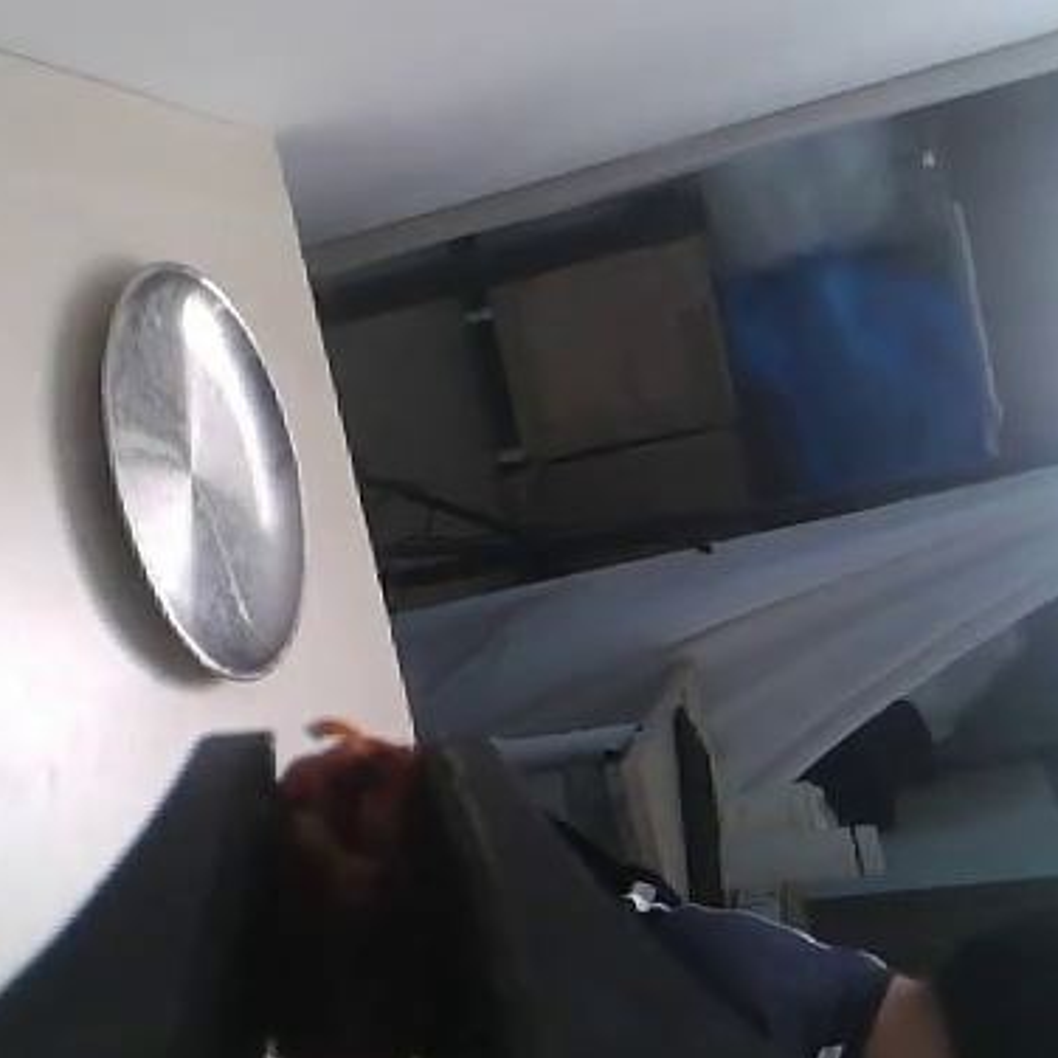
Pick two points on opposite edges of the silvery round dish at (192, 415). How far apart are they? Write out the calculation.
Physical size: about 20.1 cm
Edge pixels: (154, 269), (255, 673)
Size in the image = sqrt((255 - 154)^2 + (673 - 269)^2) = 416 px
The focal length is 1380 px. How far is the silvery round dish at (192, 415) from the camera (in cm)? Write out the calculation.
Distance = focal length * physical size / size in the image = 1380 * 20.1 / 416 = 66.7 cm
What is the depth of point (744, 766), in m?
2.169
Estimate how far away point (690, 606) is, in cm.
226.7
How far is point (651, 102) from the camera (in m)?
1.161
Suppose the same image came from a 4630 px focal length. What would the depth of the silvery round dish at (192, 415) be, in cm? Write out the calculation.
Distance = focal length * physical size / size in the image = 4630 * 20.1 / 416 = 223.7 cm
